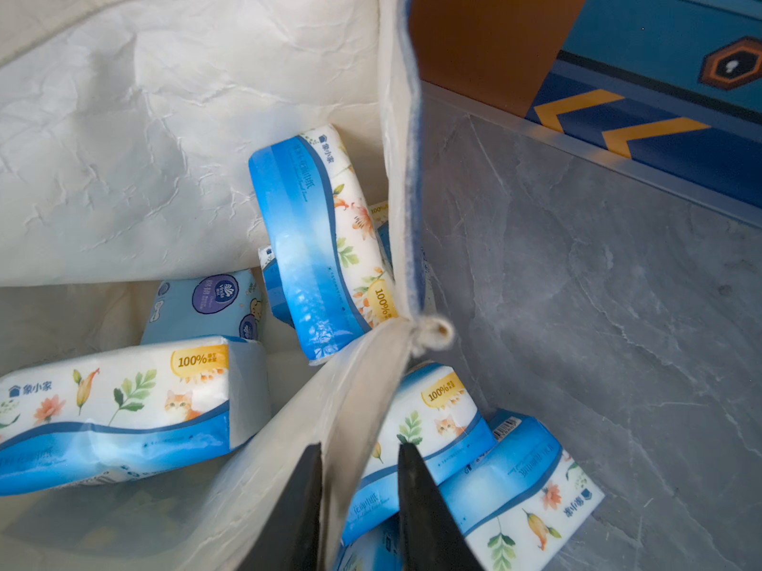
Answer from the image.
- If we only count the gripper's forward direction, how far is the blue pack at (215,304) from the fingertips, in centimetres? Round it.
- 19 centimetres
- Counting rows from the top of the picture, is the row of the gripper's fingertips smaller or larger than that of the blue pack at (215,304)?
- larger
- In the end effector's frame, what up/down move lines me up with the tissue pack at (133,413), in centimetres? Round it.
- 5 centimetres down
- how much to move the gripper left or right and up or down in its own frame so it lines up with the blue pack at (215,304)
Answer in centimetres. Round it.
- 14 centimetres left, 6 centimetres down
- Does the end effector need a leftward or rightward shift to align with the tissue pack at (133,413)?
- left
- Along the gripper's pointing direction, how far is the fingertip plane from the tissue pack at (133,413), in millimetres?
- 59 millimetres
